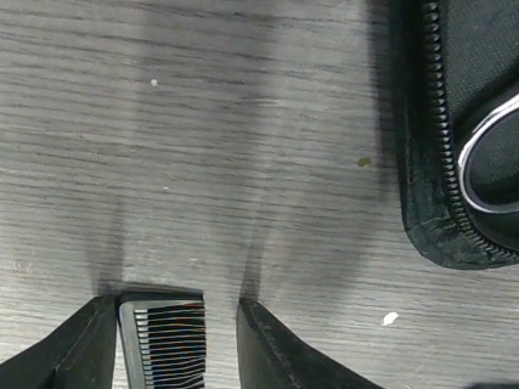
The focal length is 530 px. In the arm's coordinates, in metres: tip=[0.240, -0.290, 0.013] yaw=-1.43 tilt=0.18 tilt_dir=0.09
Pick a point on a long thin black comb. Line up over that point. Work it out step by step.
Long thin black comb: pixel (159, 315)
Going straight down, the gripper lands at: (172, 311)
Error right in the image ≈ -0.003 m
Error up in the image ≈ -0.001 m
Image right, in the arm's axes = (cos(yaw), sin(yaw)) = (cos(-1.43), sin(-1.43)) = (0.140, -0.990)
Image up, in the arm's axes = (-sin(yaw), cos(yaw)) = (0.990, 0.140)
Move = error right * image right + error up * image up = -0.003 * (0.140, -0.990) + (-0.001) * (0.990, 0.140) = (-0.001, 0.003) m
Target = tip + move = (0.240, -0.290) + (-0.001, 0.003) = (0.239, -0.287) m
Length of the move = sqrt((-0.001)^2 + 0.003^2) = 0.003 m
Lined up to begin with (within 0.02 m)? 0.003 < 0.02, so yes
